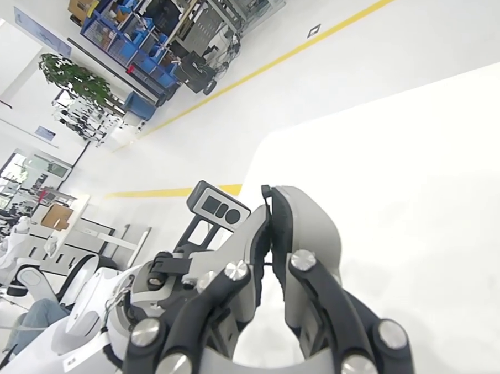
To retreat from the brown cardboard box near column 57, row 218, should a gripper at the image's centre head right or left in the picture?
Right
With 12 o'clock as straight ahead, which is closer to the direction of the brown cardboard box near column 57, row 218 for a viewer at the camera looking where it looks: 3 o'clock or 9 o'clock?
9 o'clock
Would a person facing the camera need to reach to their right to get the green leafy plant near column 59, row 70?
Yes
